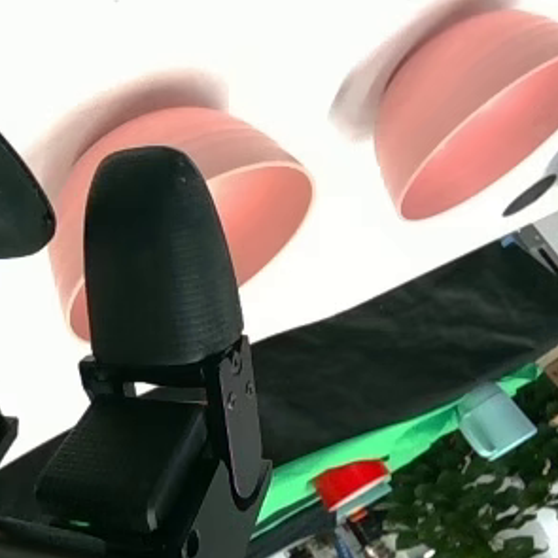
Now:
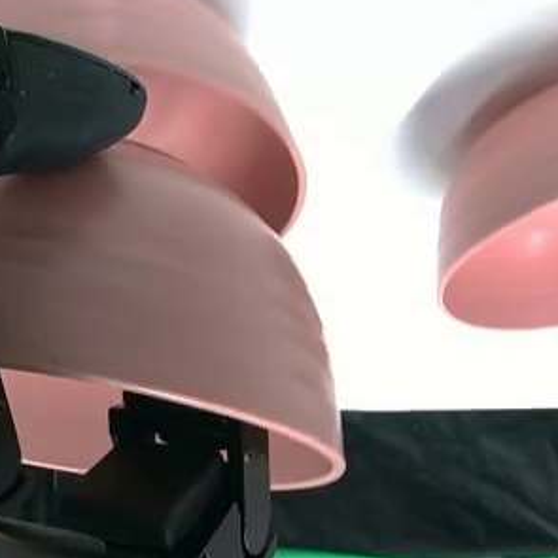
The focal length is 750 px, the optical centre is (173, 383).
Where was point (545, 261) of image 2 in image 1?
[450, 155]
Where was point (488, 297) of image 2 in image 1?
[425, 196]
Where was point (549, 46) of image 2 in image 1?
[406, 30]
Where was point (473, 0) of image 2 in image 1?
[356, 29]
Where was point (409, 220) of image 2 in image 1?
[347, 164]
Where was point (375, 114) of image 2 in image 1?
[312, 113]
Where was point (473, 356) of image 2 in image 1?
[413, 234]
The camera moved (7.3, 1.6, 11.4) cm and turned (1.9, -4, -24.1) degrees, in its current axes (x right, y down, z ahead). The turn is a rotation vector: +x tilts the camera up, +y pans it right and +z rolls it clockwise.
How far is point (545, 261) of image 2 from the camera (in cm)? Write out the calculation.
Match in image 1: (450, 155)
Lens distortion: small
Without the rotation = (450, 155) rotated by (-1.9, 4, 24.1) degrees = (574, 321)
Disparity in y = 321 - 261 = 60 px
Pixels from centre = 321 - 383 = -62 px
Depth = (focal length * move down - pixels from centre * move ahead) / disparity = (750 * 1.6 - (-62) * 11.4) / 60 = (1200 - (-706.8)) / 60 = 1906.8 / 60 = 31.8 cm
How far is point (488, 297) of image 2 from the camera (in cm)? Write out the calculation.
Match in image 1: (425, 196)
Lens distortion: small
Without the rotation = (425, 196) rotated by (-1.9, 4, 24.1) degrees = (533, 349)
Disparity in y = 349 - 297 = 52 px
Pixels from centre = 349 - 383 = -34 px
Depth = (focal length * move down - pixels from centre * move ahead) / disparity = (750 * 1.6 - (-34) * 11.4) / 52 = (1200 - (-387.6)) / 52 = 1587.6 / 52 = 30.5 cm
